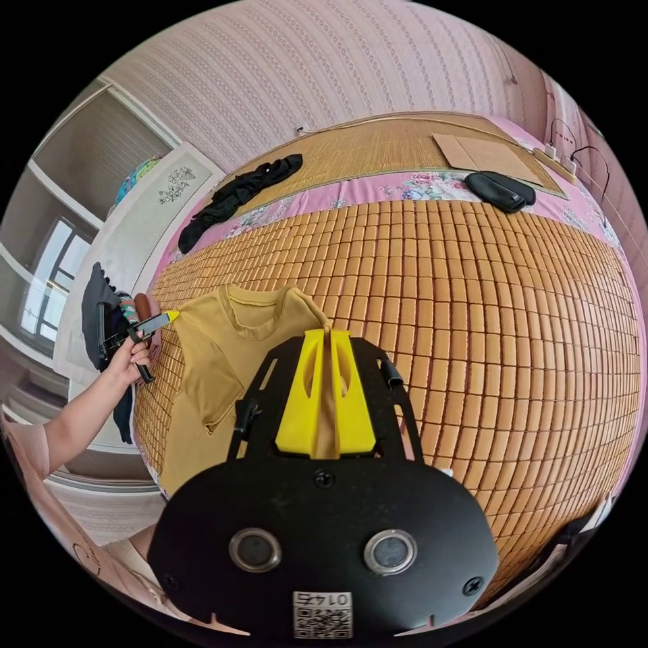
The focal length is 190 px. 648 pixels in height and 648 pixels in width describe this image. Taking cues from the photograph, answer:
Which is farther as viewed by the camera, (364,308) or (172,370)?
(172,370)

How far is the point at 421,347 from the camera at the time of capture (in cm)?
19.3

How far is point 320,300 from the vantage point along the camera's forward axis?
267 mm

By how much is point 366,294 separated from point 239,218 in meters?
0.54

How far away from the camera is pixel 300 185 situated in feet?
1.45

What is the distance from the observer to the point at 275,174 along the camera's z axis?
51.2 centimetres

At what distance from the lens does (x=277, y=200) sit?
45.8 centimetres

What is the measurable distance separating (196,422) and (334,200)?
1.734 feet

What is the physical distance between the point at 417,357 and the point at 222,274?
458 mm

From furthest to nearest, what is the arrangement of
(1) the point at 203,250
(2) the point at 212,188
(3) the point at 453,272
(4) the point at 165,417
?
(2) the point at 212,188 > (1) the point at 203,250 > (4) the point at 165,417 > (3) the point at 453,272

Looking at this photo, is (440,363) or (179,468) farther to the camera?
(179,468)

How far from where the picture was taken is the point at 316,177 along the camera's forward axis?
430 millimetres

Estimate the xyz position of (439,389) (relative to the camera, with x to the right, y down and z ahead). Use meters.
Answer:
(0.118, 0.061, 0.170)

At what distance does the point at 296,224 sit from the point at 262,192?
0.36m

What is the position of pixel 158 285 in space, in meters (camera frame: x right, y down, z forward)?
(-0.808, -0.215, 0.686)

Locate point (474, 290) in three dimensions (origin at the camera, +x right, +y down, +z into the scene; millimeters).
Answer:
(180, -49, 187)

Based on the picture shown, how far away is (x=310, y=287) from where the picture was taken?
0.927 feet

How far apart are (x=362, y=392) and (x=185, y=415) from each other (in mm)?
405

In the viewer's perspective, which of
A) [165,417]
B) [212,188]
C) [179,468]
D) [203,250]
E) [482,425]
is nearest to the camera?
[482,425]

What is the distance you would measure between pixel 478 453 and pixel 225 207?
0.87 m

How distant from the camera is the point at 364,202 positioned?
0.31 metres

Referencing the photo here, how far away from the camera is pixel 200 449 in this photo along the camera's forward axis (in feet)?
0.86

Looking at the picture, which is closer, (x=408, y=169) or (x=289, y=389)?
(x=289, y=389)
